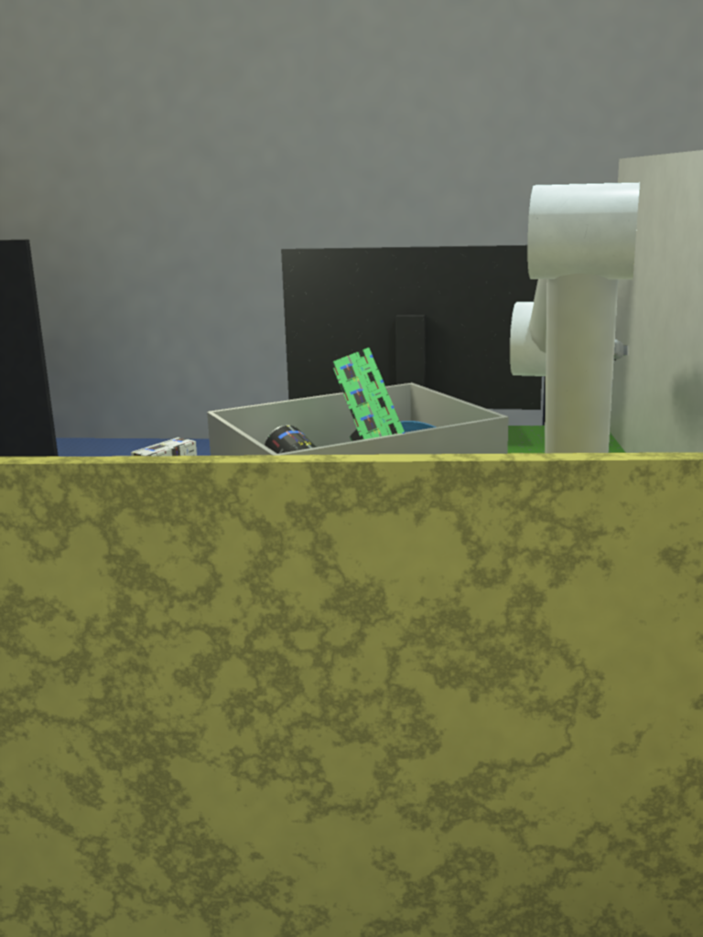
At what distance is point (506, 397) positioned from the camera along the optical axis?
1.772m

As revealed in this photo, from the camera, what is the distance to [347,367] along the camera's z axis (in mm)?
1409

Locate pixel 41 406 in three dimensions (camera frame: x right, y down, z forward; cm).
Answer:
(-137.9, -27.5, 397.5)

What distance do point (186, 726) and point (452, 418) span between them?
0.863 metres

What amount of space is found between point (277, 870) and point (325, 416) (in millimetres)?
879

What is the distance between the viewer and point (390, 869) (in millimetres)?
858

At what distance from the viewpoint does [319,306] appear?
70.17 inches

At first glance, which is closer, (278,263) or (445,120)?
(445,120)

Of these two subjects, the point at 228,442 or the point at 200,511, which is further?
the point at 228,442

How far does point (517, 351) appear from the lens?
1.208 m

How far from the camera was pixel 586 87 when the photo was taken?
3900 mm

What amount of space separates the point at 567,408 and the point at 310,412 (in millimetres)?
623

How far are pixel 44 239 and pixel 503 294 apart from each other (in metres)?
3.335

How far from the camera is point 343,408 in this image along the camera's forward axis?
1613mm

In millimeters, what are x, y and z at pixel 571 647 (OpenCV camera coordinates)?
(190, 155, 773)

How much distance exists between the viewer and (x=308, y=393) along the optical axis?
1842mm

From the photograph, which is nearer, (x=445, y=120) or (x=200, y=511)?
(x=200, y=511)
